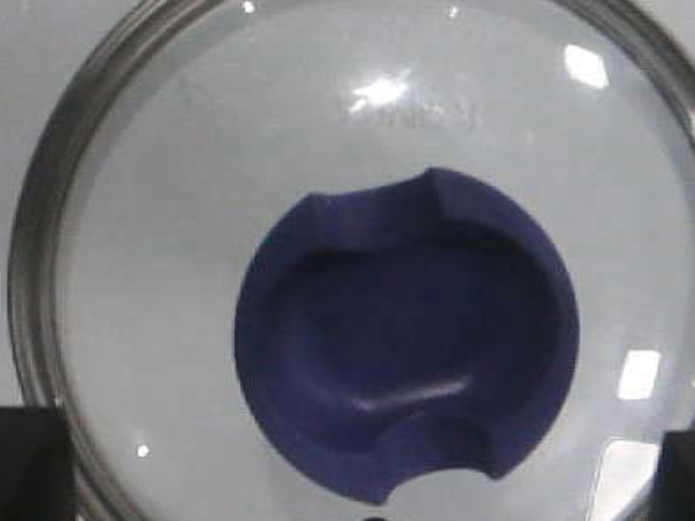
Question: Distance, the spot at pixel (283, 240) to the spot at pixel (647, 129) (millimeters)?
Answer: 100 millimeters

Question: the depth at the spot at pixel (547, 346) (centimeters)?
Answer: 15.5 centimeters

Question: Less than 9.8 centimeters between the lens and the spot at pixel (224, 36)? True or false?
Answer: false

